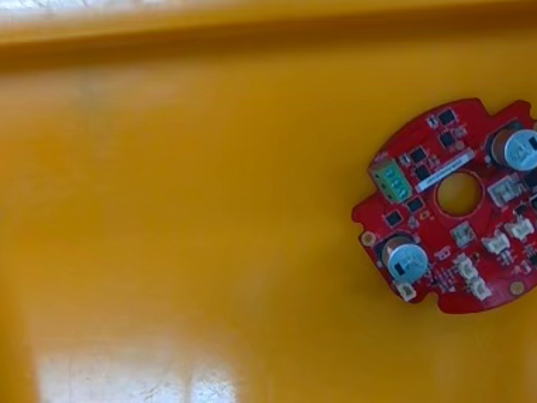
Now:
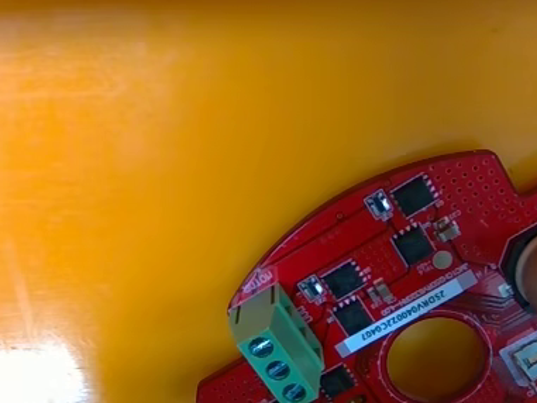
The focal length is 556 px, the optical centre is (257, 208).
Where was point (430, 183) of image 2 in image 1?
[453, 112]
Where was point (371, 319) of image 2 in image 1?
[430, 173]
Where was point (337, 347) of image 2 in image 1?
[416, 187]
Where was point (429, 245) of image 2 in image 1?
[453, 139]
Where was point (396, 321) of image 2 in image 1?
[441, 174]
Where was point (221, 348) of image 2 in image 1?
[362, 192]
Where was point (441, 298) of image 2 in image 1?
[460, 163]
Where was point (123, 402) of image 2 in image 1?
[315, 221]
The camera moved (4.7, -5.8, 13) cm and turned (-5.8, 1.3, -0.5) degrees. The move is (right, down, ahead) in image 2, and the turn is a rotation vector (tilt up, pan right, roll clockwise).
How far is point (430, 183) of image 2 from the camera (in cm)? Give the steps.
Match in image 1: (453, 112)
Lens distortion: small
Without the rotation = (453, 112) rotated by (5.8, -1.3, 0.5) degrees = (444, 56)
Shift in y = 56 - 183 = -127 px
Pixels from centre = 56 - 208 = -152 px
Depth = (focal length * move down - pixels from centre * move ahead) / shift = (556 * (-5.8) - (-152) * 13) / (-127) = (-3224.8 - (-1976)) / (-127) = -1248.8 / (-127) = 9.8 cm
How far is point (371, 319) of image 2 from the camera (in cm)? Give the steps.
Match in image 1: (430, 173)
Lens distortion: small
Without the rotation = (430, 173) rotated by (5.8, -1.3, 0.5) degrees = (419, 118)
Shift in y = 118 - 319 = -201 px
Pixels from centre = 118 - 208 = -90 px
Depth = (focal length * move down - pixels from centre * move ahead) / shift = (556 * (-5.8) - (-90) * 13) / (-201) = (-3224.8 - (-1170)) / (-201) = -2054.8 / (-201) = 10.2 cm
